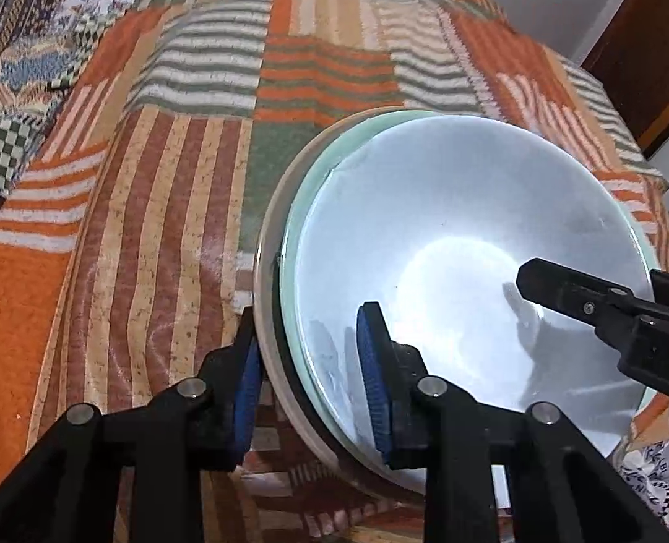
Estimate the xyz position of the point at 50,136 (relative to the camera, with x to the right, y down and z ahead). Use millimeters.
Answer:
(-265, -116, 266)

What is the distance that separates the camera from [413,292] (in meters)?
0.150

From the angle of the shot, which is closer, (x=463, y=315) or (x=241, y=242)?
(x=463, y=315)

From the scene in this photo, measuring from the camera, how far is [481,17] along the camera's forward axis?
0.434 metres

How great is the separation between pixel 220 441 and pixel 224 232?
5.84 inches

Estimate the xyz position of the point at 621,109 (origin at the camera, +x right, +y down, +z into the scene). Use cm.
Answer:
(164.0, -82.8, 155.1)

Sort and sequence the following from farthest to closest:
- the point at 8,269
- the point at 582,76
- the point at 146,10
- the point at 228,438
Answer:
the point at 582,76
the point at 146,10
the point at 8,269
the point at 228,438

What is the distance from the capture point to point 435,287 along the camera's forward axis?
15.3 centimetres

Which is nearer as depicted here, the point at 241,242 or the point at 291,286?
the point at 291,286

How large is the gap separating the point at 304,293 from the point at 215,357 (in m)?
0.031

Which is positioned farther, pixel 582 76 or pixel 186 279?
pixel 582 76

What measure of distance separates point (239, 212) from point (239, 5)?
24.4 cm

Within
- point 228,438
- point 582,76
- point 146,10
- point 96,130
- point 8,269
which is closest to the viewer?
point 228,438

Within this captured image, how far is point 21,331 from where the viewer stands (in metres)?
0.163

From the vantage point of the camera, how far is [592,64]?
1674 mm

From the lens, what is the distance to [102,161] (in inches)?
8.89

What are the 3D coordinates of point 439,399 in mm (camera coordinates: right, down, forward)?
(22, 27, 76)

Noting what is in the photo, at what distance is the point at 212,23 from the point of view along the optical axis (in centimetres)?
27.8

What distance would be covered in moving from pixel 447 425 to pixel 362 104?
256mm

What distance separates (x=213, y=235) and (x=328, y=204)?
104mm

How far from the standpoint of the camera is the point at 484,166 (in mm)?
149

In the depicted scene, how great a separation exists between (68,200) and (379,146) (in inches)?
8.82

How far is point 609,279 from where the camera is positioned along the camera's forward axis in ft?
0.444
